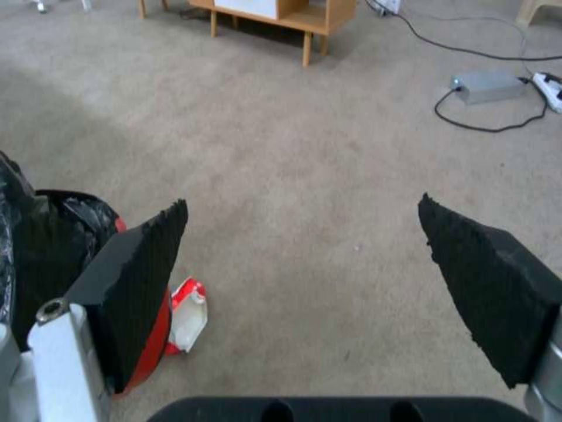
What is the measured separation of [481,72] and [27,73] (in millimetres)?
2334

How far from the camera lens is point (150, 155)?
1063 mm

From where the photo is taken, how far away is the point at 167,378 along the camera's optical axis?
58.2cm

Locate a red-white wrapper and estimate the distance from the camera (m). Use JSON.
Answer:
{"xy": [188, 319], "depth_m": 0.624}

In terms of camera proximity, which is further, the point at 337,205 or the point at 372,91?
the point at 372,91

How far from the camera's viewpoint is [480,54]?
149.9 centimetres

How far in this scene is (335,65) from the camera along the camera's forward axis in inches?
58.59

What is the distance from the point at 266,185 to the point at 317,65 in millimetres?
784

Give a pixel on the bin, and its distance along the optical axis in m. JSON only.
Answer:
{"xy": [53, 247], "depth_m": 0.299}

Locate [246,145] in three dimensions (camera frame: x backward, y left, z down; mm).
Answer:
(-1075, 133, -180)

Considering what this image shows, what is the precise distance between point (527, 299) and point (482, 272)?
0.052 ft

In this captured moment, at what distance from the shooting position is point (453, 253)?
0.10 metres

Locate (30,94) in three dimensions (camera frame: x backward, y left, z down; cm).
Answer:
(-141.9, 125.3, -42.7)

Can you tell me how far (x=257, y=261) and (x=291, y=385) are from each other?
260 millimetres

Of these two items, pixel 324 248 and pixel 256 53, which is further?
pixel 256 53

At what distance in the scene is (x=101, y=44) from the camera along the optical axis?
1.82 meters

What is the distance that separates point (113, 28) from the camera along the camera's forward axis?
202.7cm

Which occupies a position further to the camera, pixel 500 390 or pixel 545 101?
pixel 545 101

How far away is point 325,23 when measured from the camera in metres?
1.39
